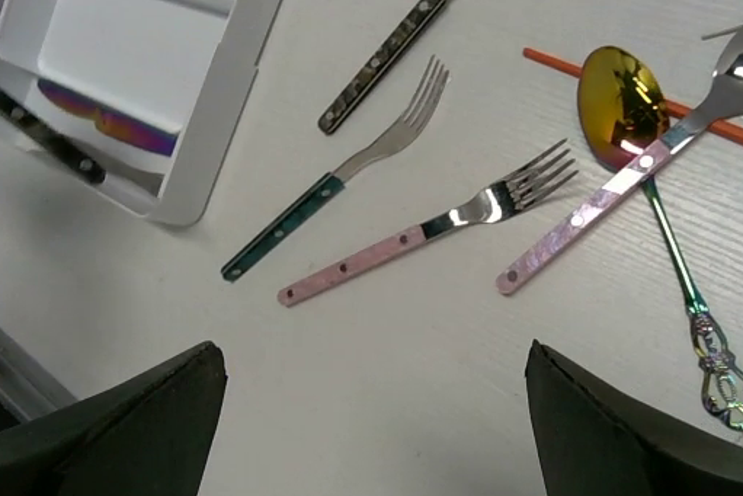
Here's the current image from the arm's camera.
**Looking down the gripper's axis, how far ahead of the tips is the riveted fork handle near column 432, row 2? Use mm. Return JSON.**
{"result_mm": 285}

**Is the gripper to the left of the riveted fork handle near column 432, row 2 in the image? Return JSON.**
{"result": true}

